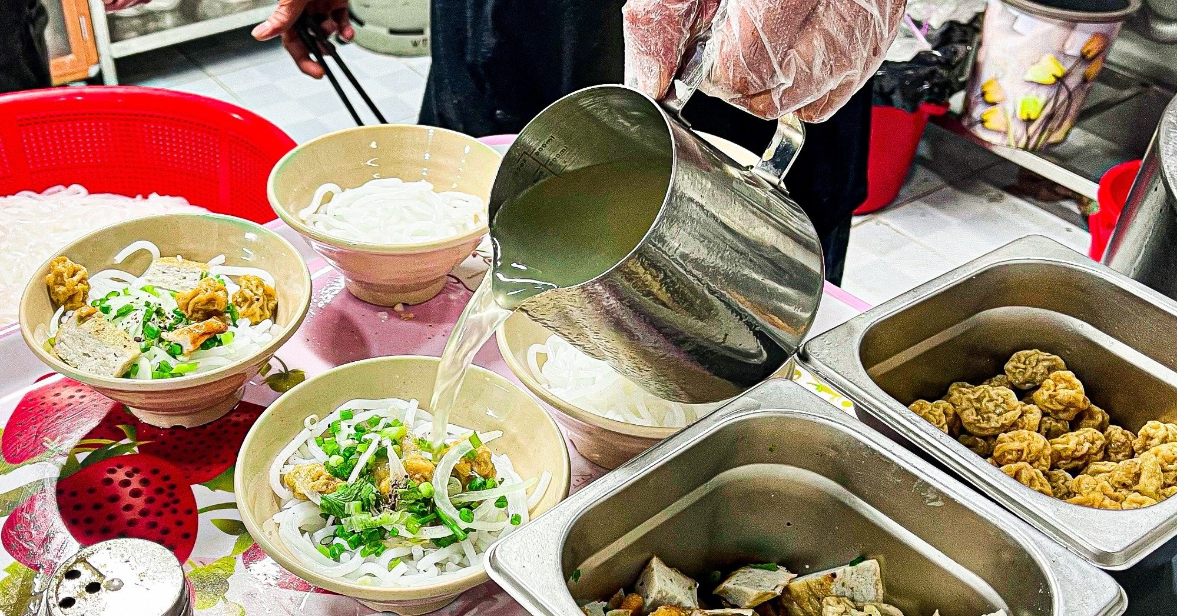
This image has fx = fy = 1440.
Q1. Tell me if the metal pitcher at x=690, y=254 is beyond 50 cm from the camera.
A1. yes

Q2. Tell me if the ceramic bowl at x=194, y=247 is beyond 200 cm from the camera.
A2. no

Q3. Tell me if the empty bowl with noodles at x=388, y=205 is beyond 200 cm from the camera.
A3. no

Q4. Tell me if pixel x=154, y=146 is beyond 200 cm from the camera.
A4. no

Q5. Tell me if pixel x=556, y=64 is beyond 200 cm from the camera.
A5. no

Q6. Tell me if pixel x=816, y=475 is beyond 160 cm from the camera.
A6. no

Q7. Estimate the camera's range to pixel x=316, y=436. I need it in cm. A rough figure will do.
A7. 82

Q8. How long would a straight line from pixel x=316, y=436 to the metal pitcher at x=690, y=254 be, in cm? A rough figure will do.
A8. 25

